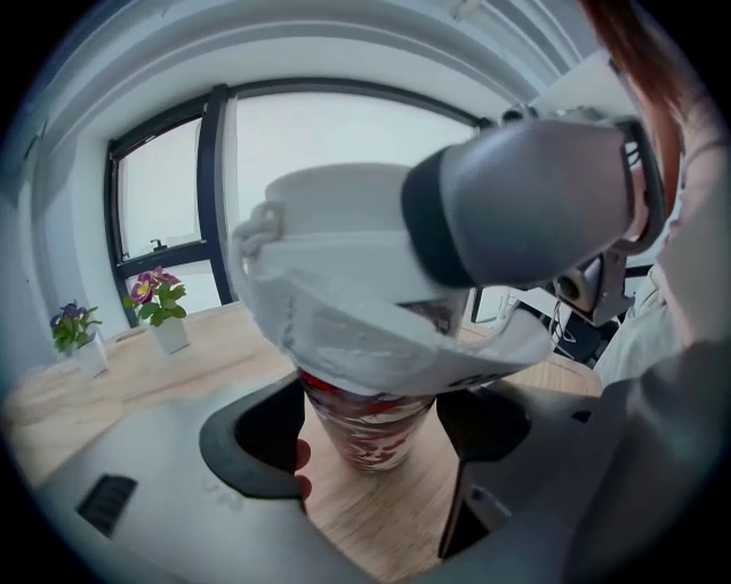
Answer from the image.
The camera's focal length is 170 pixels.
Input: Would you say the point at [480, 314] lies more than 30 inches from where the camera is?
Output: yes
Input: When you look at this photo, can you tell me which of the two, the point at [307, 163] or the point at [235, 354], is positioned farther away from the camera that took it?
Output: the point at [307, 163]
Input: How far does the camera sit from the point at [262, 153]?
Output: 26.2 inches
Input: Can you measure the point at [262, 153] to the point at [233, 205]?
Output: 12.3 inches
